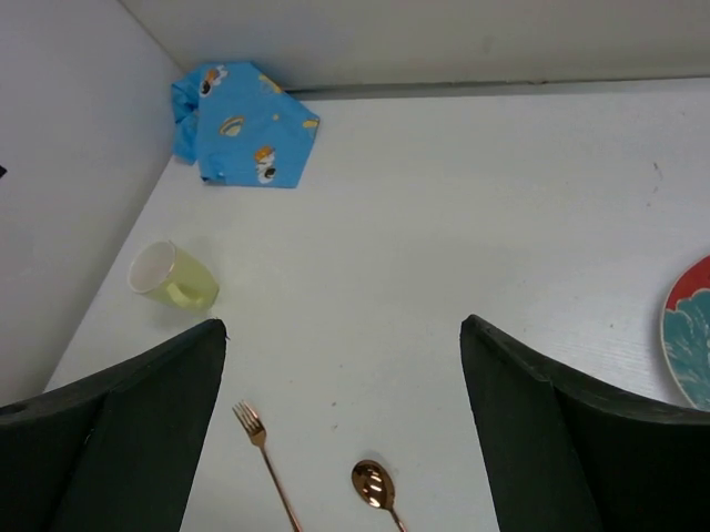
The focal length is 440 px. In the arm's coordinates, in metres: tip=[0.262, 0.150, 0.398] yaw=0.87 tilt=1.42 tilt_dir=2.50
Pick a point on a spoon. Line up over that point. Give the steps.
Spoon: at (373, 482)
Where the gripper would land: (490, 459)
Error right in the image ≈ -0.121 m
Error up in the image ≈ -0.018 m
Image right, in the arm's axes = (cos(yaw), sin(yaw)) = (cos(0.87), sin(0.87)) = (0.645, 0.764)
Image up, in the arm's axes = (-sin(yaw), cos(yaw)) = (-0.764, 0.645)
Move = error right · image right + error up · image up = -0.121 · (0.645, 0.764) + (-0.018) · (-0.764, 0.645) = (-0.064, -0.104) m
Target = tip + move = (0.262, 0.150) + (-0.064, -0.104) = (0.198, 0.046) m
Length of the move = √((-0.064)² + (-0.104)²) = 0.122 m
Already lined up (within 0.02 m)? 0.122 ≥ 0.02, so no
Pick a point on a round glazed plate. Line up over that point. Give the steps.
Round glazed plate: at (686, 309)
Where the gripper would land: (490, 459)
Error right in the image ≈ 0.208 m
Error up in the image ≈ 0.121 m
Image right, in the arm's axes = (cos(yaw), sin(yaw)) = (cos(0.87), sin(0.87)) = (0.645, 0.764)
Image up, in the arm's axes = (-sin(yaw), cos(yaw)) = (-0.764, 0.645)
Move = error right · image right + error up · image up = 0.208 · (0.645, 0.764) + 0.121 · (-0.764, 0.645) = (0.042, 0.237) m
Target = tip + move = (0.262, 0.150) + (0.042, 0.237) = (0.304, 0.387) m
Length of the move = √(0.042² + 0.237²) = 0.241 m
Already lined up (within 0.02 m)? 0.241 ≥ 0.02, so no
